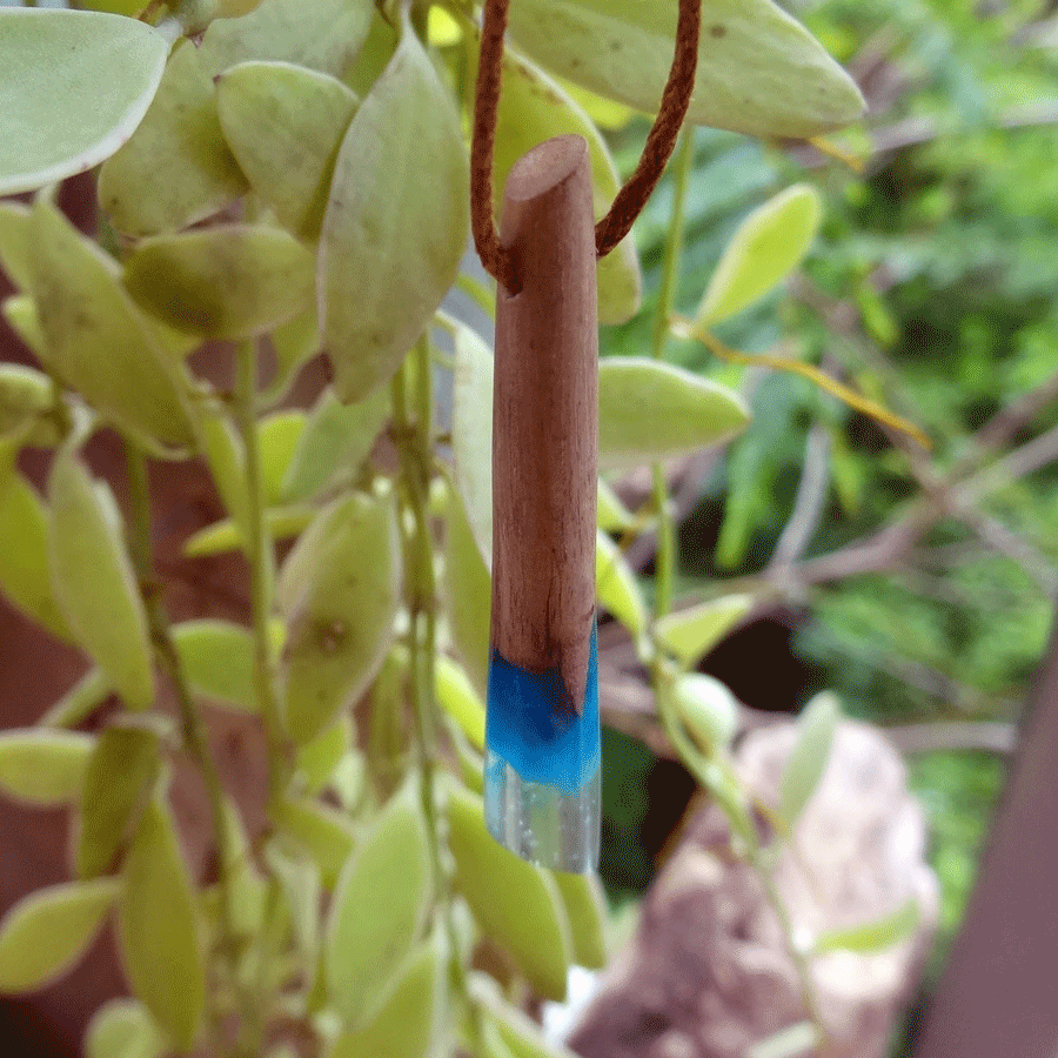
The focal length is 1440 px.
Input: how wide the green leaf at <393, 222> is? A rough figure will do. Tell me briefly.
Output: About 1 cm.
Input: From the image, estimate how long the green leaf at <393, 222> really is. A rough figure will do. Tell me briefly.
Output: That's around 3 cm.
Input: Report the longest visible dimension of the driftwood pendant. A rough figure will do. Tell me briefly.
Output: around 5 cm
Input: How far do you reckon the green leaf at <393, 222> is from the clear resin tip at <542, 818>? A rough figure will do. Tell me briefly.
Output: Looks like 5 cm.
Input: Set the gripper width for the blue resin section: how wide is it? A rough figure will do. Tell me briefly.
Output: I'd say 1 cm.
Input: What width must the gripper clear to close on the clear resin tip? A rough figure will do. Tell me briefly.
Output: About 1 cm.
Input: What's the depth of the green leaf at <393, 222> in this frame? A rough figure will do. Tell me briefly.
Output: Estimated at 11 cm.
